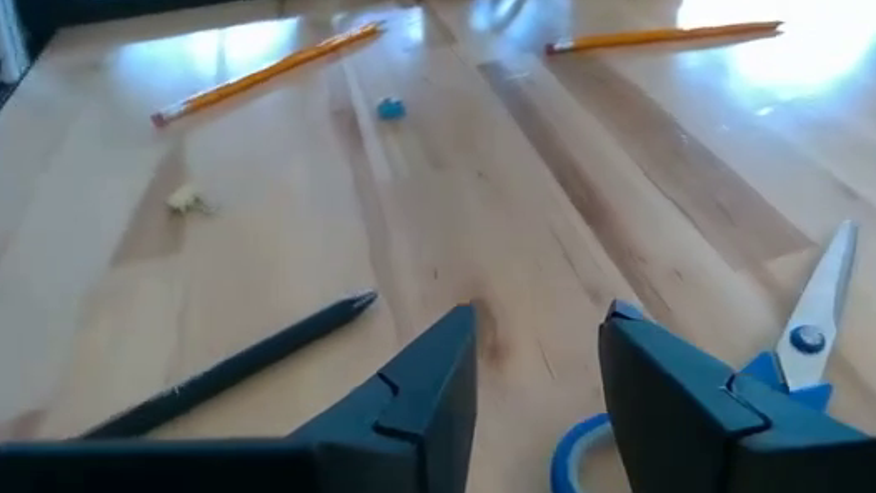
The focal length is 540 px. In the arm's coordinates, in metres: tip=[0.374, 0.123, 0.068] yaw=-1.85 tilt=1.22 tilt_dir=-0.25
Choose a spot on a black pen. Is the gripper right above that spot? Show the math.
Black pen: at (174, 402)
Where the gripper would land: (549, 487)
Error right in the image ≈ -0.124 m
Error up in the image ≈ 0.031 m
Image right, in the arm's axes = (cos(yaw), sin(yaw)) = (cos(-1.85), sin(-1.85)) = (-0.276, -0.961)
Image up, in the arm's axes = (-sin(yaw), cos(yaw)) = (0.961, -0.276)
Move = error right * image right + error up * image up = -0.124 * (-0.276, -0.961) + 0.031 * (0.961, -0.276) = (0.064, 0.111) m
Target = tip + move = (0.374, 0.123) + (0.064, 0.111) = (0.438, 0.234) m
Distance to move = sqrt(0.064^2 + 0.111^2) = 0.128 m
Lined up (within 0.02 m)? 0.128 >= 0.02, so no
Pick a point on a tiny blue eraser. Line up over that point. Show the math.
Tiny blue eraser: at (392, 109)
Where the gripper would land: (549, 487)
Error right in the image ≈ -0.078 m
Error up in the image ≈ 0.227 m
Image right, in the arm's axes = (cos(yaw), sin(yaw)) = (cos(-1.85), sin(-1.85)) = (-0.276, -0.961)
Image up, in the arm's axes = (-sin(yaw), cos(yaw)) = (0.961, -0.276)
Move = error right * image right + error up * image up = -0.078 * (-0.276, -0.961) + 0.227 * (0.961, -0.276) = (0.240, 0.012) m
Target = tip + move = (0.374, 0.123) + (0.240, 0.012) = (0.614, 0.135) m
Distance to move = sqrt(0.240^2 + 0.012^2) = 0.240 m
Lined up already (within 0.02 m)? 0.240 >= 0.02, so no
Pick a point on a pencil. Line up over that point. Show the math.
Pencil: at (237, 85)
Where the gripper would land: (549, 487)
Error right in the image ≈ -0.190 m
Error up in the image ≈ 0.271 m
Image right, in the arm's axes = (cos(yaw), sin(yaw)) = (cos(-1.85), sin(-1.85)) = (-0.276, -0.961)
Image up, in the arm's axes = (-sin(yaw), cos(yaw)) = (0.961, -0.276)
Move = error right * image right + error up * image up = -0.190 * (-0.276, -0.961) + 0.271 * (0.961, -0.276) = (0.313, 0.108) m
Target = tip + move = (0.374, 0.123) + (0.313, 0.108) = (0.687, 0.231) m
Distance to move = sqrt(0.313^2 + 0.108^2) = 0.331 m
Lined up already (within 0.02 m)? 0.331 >= 0.02, so no
